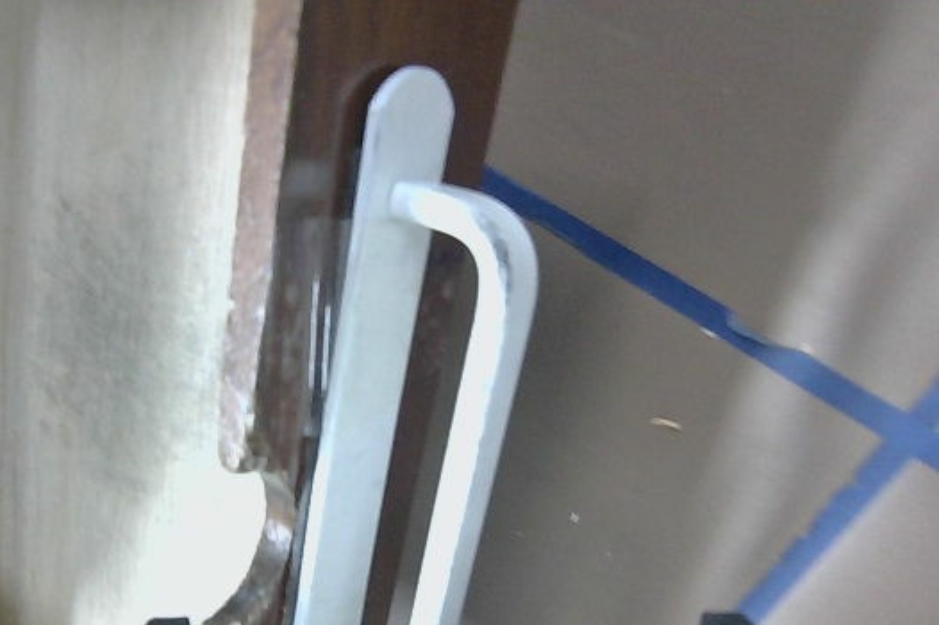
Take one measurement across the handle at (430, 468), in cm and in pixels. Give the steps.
Real span ≈ 3.7 cm
Endpoints: (318, 451), (492, 478)
Apparent span = √((492 - 318)² + (478 - 451)²) = 176 px
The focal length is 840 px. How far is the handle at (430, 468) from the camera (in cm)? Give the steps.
Depth = focal length · real span / apparent span = 840 · 3.7 / 176 = 17.7 cm
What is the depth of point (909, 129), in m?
0.23
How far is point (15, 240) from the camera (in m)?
0.31
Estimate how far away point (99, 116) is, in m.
0.26
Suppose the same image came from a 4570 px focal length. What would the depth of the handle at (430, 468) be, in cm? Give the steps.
Depth = focal length · real span / apparent span = 4570 · 3.7 / 176 = 96.1 cm
